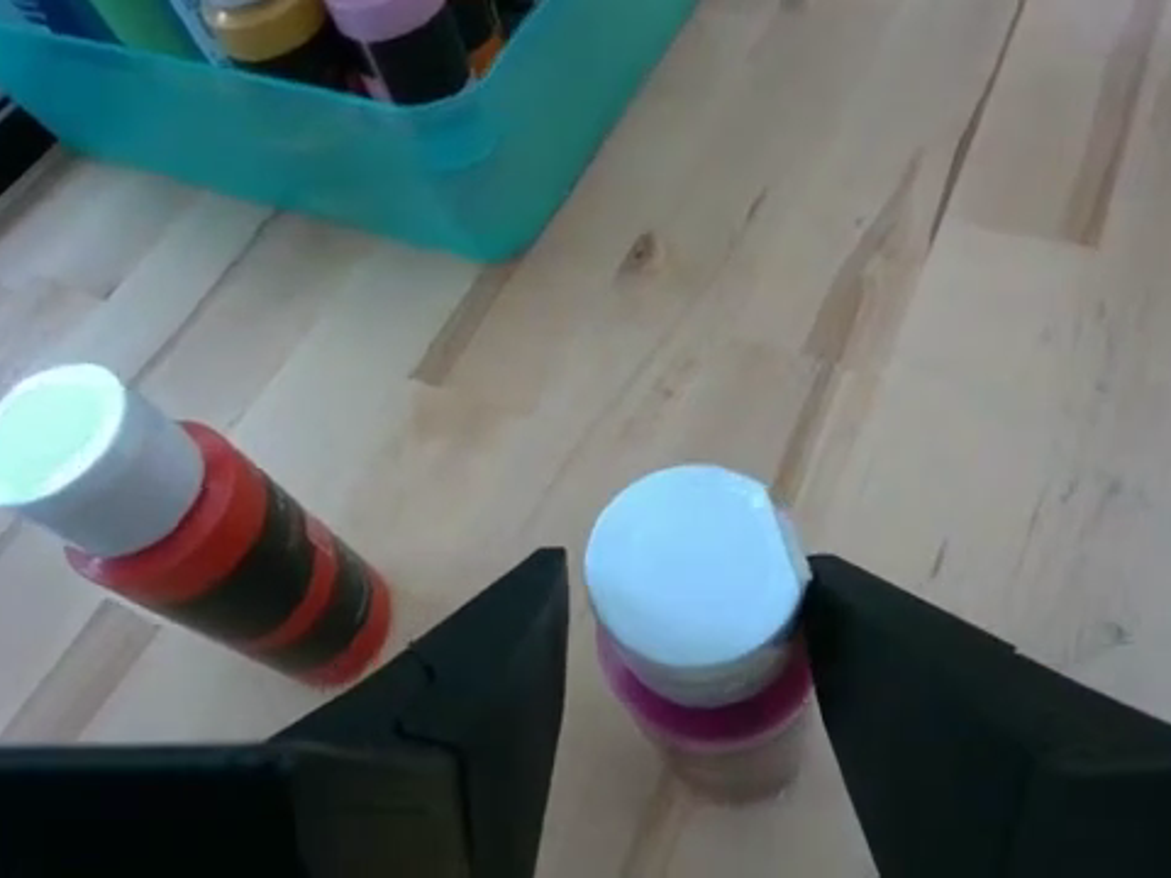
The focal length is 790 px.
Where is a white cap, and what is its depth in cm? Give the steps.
Pixel: (89, 462)
Opposite edges: (53, 530), (125, 386)
Size in the image = √((125 - 53)² + (530 - 386)²) = 161 px
True size ≈ 2.5 cm
Depth = focal length × true size / size in the image = 790 × 2.5 / 161 = 12.3 cm
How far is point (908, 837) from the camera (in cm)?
7.7
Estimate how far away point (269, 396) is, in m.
0.249
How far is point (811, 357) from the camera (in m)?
0.224
